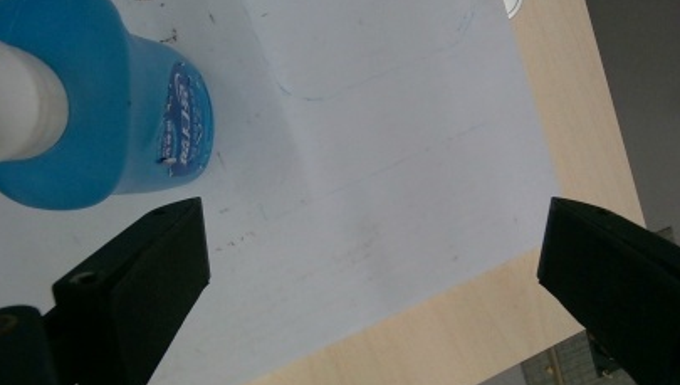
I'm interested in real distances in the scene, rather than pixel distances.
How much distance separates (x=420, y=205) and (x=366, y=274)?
75mm

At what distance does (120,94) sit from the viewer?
12.5 centimetres

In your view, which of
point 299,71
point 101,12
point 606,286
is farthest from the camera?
point 299,71

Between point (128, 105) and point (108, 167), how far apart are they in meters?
0.023

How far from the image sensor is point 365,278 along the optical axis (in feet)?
1.031

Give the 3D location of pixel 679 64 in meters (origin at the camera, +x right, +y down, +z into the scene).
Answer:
(1.049, -0.395, 1.122)

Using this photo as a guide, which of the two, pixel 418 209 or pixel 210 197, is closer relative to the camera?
pixel 210 197

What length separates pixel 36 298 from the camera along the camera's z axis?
279mm

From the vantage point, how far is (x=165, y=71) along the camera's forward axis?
0.601 ft

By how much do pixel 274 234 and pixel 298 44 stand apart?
0.152 m

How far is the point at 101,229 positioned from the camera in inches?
11.01

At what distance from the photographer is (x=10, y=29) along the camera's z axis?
109 millimetres

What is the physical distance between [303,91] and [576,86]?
0.255 m

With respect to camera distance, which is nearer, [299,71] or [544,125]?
[299,71]

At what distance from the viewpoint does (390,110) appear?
0.984ft

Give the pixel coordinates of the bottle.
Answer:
(111, 116)

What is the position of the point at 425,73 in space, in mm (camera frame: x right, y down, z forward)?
(71, -98, 300)

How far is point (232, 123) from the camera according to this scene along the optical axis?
0.931ft
